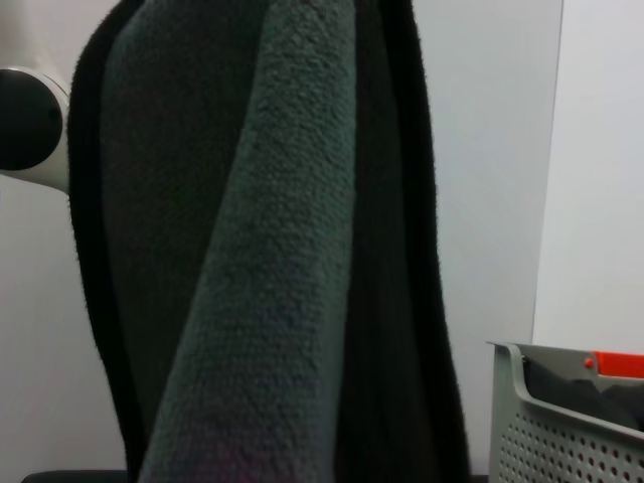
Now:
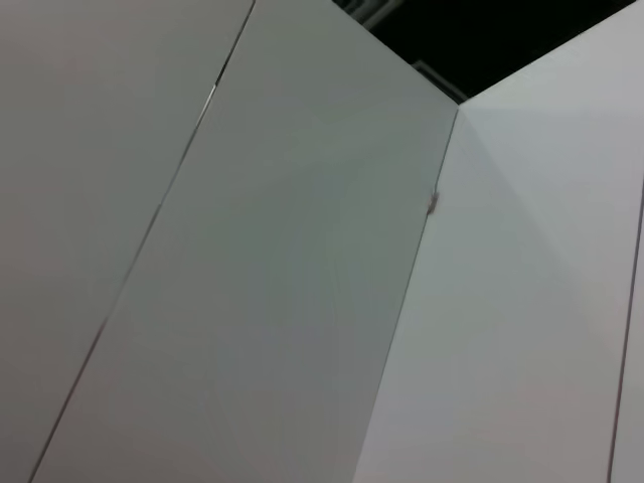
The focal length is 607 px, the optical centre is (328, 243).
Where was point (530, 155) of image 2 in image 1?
out of view
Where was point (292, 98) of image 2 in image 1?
out of view
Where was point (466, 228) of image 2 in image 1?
out of view
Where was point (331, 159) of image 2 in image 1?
out of view
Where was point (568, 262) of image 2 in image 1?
out of view
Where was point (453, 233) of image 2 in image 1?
out of view
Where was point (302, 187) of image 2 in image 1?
out of view
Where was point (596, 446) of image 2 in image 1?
out of view
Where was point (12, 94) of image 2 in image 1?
out of view
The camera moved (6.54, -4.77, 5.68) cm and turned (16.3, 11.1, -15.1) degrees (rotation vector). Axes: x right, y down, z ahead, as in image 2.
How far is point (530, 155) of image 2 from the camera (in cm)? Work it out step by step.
Same point in image 1: out of view, so can't triangulate
Depth ≈ 84.0 cm
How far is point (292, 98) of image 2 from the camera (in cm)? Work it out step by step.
Same point in image 1: out of view, so can't triangulate
Depth ≈ 89.7 cm
